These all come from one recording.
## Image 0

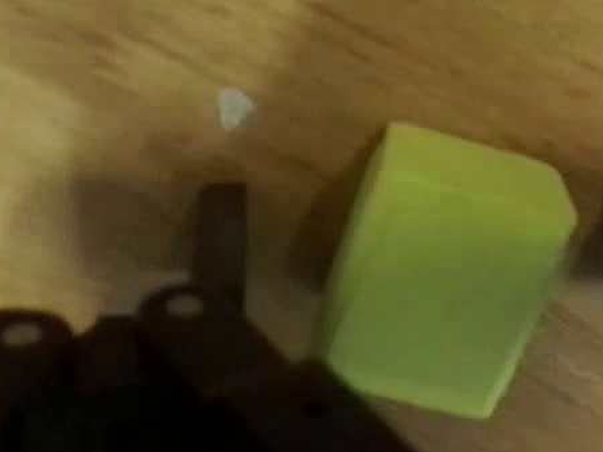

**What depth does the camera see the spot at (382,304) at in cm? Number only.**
14.9

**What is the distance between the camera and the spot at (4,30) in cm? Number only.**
14.9

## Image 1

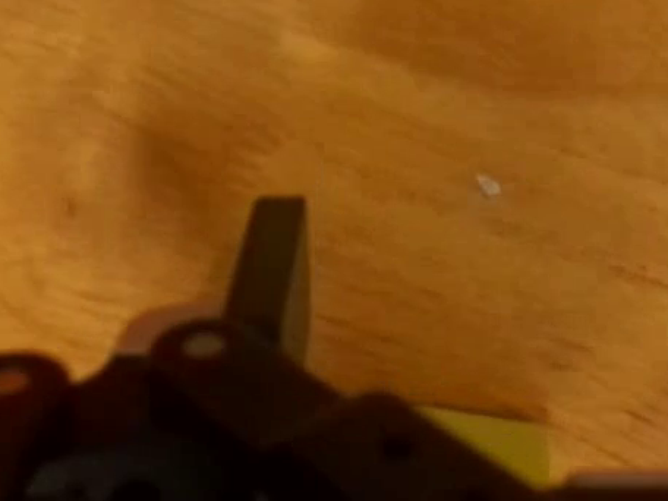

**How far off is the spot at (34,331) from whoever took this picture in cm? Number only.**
19.6

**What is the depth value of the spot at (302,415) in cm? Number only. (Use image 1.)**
10.0

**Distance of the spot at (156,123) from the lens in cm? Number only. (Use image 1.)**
18.3

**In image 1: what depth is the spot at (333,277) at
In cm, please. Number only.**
19.4

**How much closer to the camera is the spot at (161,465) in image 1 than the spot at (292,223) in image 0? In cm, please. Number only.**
4.8

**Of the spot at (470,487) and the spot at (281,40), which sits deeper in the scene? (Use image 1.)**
spot at (281,40)

